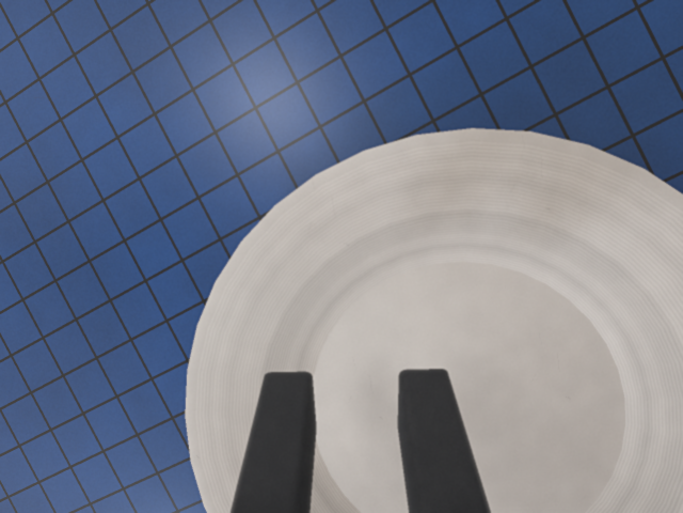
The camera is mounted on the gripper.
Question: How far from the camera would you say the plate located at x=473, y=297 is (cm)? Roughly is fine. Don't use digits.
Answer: fourteen centimetres

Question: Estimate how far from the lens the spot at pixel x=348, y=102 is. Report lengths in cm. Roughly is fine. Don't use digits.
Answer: fourteen centimetres

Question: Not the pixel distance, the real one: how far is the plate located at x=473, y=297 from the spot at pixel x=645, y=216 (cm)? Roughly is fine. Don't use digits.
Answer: five centimetres

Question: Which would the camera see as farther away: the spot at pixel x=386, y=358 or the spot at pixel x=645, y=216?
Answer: the spot at pixel x=386, y=358

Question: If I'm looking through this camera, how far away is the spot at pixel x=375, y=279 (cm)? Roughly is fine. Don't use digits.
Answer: fourteen centimetres

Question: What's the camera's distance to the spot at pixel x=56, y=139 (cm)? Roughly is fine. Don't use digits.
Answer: sixteen centimetres

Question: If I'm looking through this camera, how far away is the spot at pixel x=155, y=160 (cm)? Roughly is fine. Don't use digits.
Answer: fifteen centimetres

